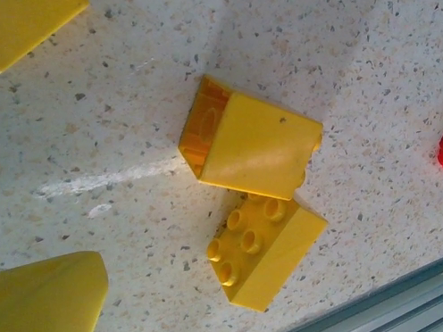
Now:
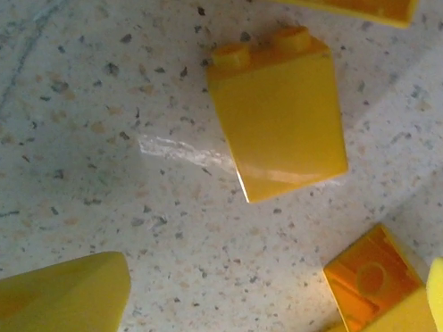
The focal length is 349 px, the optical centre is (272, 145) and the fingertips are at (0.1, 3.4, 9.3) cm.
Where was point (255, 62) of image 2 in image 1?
out of view
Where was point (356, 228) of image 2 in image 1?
[184, 89]
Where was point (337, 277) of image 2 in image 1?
[186, 146]
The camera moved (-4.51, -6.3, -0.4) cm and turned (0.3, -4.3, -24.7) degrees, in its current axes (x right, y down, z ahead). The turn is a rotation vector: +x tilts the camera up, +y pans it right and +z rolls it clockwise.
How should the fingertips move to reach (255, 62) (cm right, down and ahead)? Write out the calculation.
Match in image 1: out of view, so can't triangulate
Depth by eye ≈ 8.6 cm
Right of the camera = (x - centre x) * depth / focal length = (255 - 272) * 8.6 / 349 = -0.4 cm
Down from the camera = (y - centre y) * depth / focal length = (62 - 145) * 8.6 / 349 = -2.0 cm
From the fingertips = (right, down, depth) - fingertips = (-0.4, -2.0, 8.6) - (0.1, 3.4, 9.3) = (-0.5, -5.4, -0.7) cm
Is that point where the fingertips would close? no
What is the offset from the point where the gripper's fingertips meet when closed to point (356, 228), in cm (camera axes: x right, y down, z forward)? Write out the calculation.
Match in image 1: (184, 89)
Lens distortion: small
Corrected for the turn = (184, 89) rotated by (-0.3, 4.3, 24.7) degrees = (241, 66)
Shift in y = 66 - 228 = -162 px
Pixels from centre = 66 - 145 = -79 px
Depth = (focal length * move down - pixels from centre * move ahead) / shift = (349 * (-6.3) - (-79) * (-0.4)) / (-162) = (-2198.7 - 31.6) / (-162) = -2230.3 / (-162) = 13.8 cm
Right of the camera = (x - centre x) * depth / focal length = (356 - 272) * 13.8 / 349 = 3.3 cm
Down from the camera = (y - centre y) * depth / focal length = (228 - 145) * 13.8 / 349 = 3.3 cm
From the fingertips = (right, down, depth) - fingertips = (3.3, 3.3, 13.8) - (0.1, 3.4, 9.3) = (3.2, -0.1, 4.5) cm
Is that point where the fingertips would close? no
